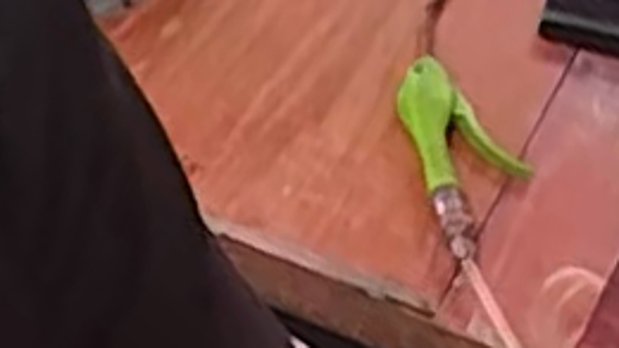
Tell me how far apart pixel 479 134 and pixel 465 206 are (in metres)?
0.062

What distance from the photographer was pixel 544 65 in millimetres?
1083

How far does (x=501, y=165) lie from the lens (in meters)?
1.005

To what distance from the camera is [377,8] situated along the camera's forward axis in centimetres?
109.4

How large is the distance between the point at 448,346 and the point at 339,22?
297mm

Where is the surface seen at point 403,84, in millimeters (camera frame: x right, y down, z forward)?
(65, -61, 1026)

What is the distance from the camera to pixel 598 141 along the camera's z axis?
3.230 ft

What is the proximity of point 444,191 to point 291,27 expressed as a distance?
0.208m

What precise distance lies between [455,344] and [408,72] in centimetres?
21.6

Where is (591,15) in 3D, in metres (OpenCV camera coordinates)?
(0.209, -0.117, 1.094)

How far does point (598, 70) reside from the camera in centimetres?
109.1

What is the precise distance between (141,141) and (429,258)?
0.676 metres

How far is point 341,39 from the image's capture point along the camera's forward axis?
1090mm

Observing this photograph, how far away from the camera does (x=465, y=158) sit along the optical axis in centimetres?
101.4

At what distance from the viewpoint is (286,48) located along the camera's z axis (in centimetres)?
110.1

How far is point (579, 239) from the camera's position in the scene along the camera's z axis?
928 mm

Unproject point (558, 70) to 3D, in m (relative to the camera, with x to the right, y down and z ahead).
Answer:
(0.181, -0.075, 1.078)

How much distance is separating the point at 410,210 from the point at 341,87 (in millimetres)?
132
